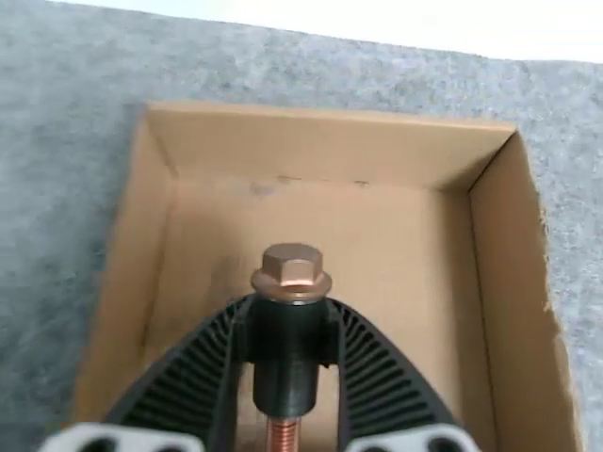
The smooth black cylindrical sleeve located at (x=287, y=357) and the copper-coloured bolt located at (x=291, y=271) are 0.9 inches apart.
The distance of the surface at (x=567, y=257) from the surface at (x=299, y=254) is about 6.4 inches.
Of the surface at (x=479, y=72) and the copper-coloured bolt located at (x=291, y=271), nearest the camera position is the copper-coloured bolt located at (x=291, y=271).
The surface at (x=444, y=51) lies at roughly 10.2 inches from the camera.
